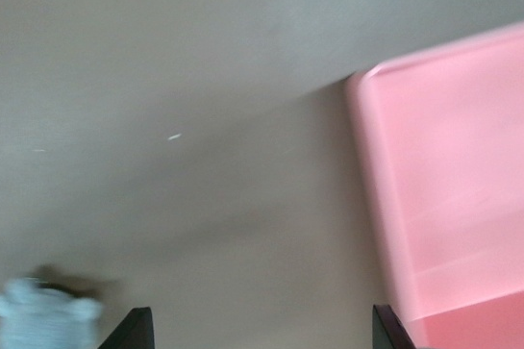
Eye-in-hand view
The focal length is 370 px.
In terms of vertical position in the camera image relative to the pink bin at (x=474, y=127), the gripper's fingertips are further down.
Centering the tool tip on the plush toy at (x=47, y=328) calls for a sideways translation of 24 cm left.
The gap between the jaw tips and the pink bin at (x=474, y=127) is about 32 cm.
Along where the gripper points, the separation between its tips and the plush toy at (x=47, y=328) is 22 cm.
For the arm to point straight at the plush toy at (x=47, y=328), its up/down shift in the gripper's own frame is 13 cm down.
